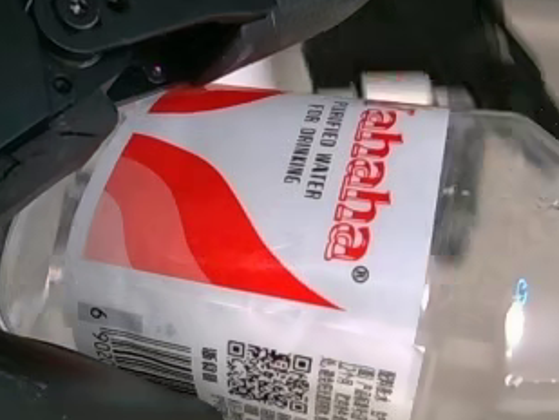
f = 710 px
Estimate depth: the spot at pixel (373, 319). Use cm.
9 centimeters

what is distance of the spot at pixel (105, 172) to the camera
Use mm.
97 millimeters

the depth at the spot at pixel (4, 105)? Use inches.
3 inches

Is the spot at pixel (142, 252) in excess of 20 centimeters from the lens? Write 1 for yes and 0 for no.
0

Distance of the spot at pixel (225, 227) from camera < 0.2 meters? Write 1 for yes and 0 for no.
1

